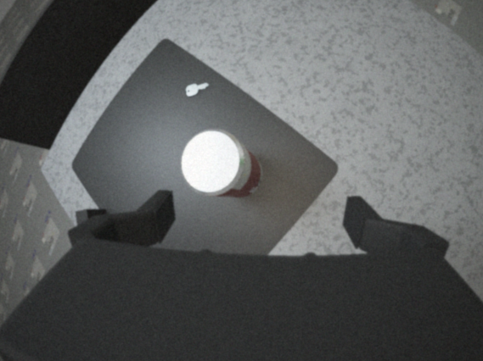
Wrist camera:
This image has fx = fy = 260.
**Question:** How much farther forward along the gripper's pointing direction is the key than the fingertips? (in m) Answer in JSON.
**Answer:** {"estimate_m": 0.277}

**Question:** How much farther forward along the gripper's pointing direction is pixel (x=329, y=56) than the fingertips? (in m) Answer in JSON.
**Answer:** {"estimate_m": 0.273}

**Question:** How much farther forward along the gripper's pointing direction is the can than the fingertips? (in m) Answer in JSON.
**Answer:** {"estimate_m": 0.101}

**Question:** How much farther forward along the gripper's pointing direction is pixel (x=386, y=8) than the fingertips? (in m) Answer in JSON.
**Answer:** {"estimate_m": 0.305}

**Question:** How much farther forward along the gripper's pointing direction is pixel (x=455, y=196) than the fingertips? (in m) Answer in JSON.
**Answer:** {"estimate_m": 0.156}

